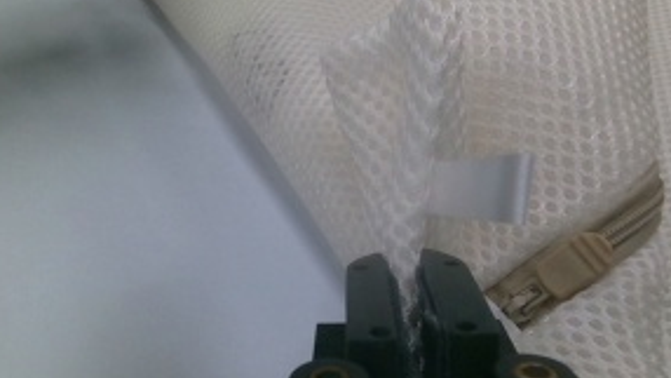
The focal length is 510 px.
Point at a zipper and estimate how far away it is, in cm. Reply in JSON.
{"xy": [566, 271], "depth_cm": 12.7}
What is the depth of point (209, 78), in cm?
23.2
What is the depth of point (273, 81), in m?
0.18
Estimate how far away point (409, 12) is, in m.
0.12
